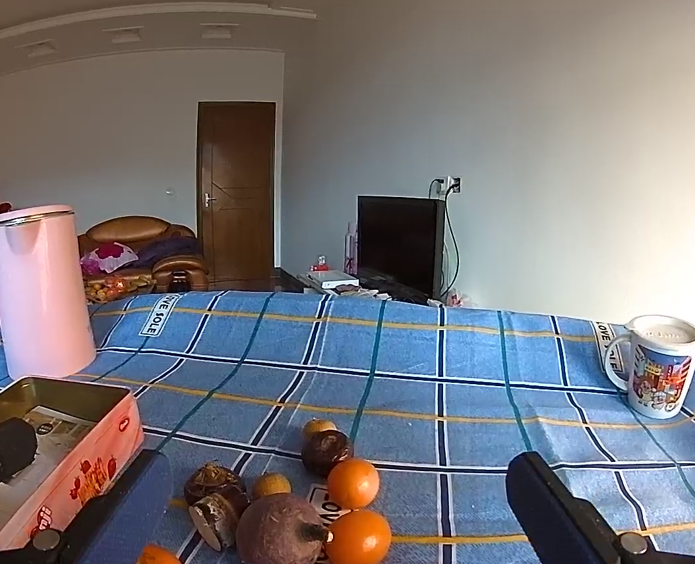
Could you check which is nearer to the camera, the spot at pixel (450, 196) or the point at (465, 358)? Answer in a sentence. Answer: The point at (465, 358) is in front.
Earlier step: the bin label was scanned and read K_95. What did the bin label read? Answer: The bin label read K_95.
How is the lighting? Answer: The room is softly lit, with the right-hand wall brighter than the left side.
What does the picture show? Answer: A table with a blue checked cloth holds fruit, a pink container, a tin and a mug, with a TV, a brown door and a leather armchair in the room behind.
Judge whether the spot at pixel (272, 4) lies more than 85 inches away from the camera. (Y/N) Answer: Y
